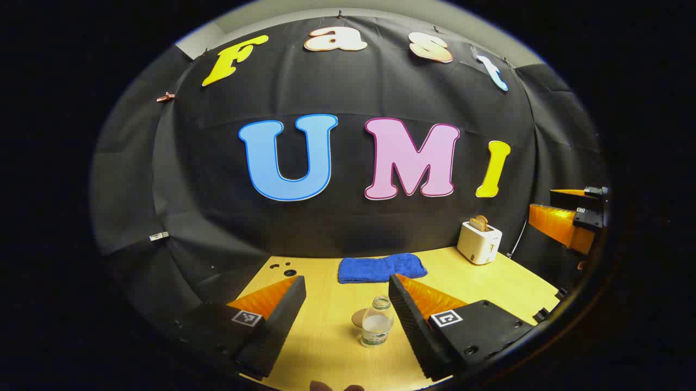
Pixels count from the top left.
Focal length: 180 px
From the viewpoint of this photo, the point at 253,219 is 58.0 cm away.
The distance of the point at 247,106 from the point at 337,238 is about 63.4 cm.
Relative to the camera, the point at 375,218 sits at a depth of 60.0 cm.
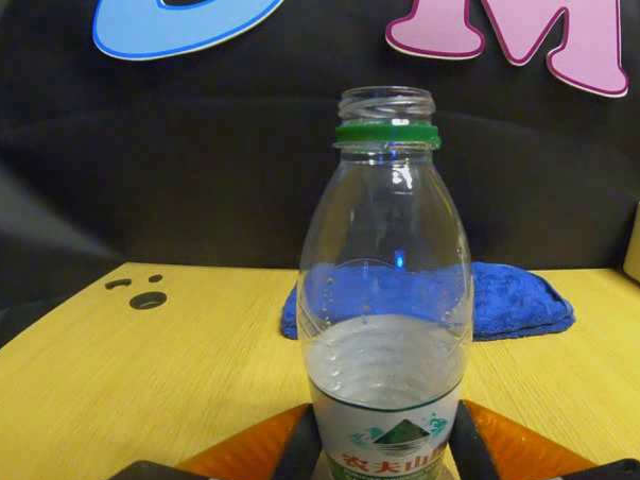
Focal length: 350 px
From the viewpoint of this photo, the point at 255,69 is 32.8 cm away.
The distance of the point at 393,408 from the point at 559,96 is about 43.9 cm.
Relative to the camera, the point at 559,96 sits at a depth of 31.0 cm.
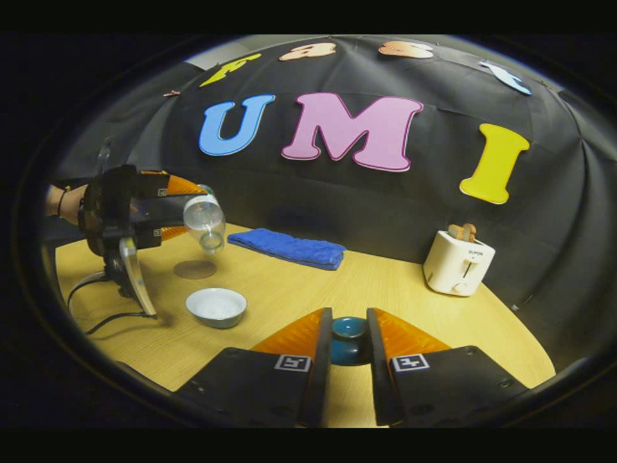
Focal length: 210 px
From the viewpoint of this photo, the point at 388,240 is 60.5 cm away.
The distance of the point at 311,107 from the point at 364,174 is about 31.9 cm.
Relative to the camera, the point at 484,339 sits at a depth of 21.6 cm.
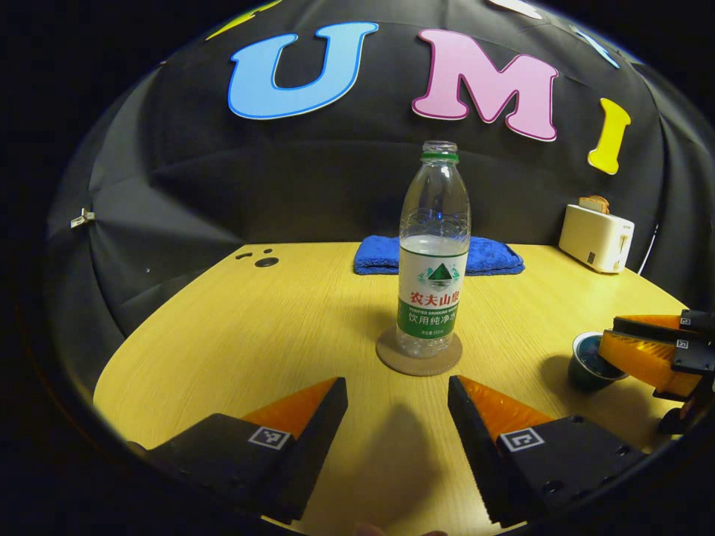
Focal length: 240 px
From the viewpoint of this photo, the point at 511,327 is 24.9 cm away.
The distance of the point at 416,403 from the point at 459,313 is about 16.3 cm.
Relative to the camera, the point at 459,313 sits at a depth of 29.4 cm.
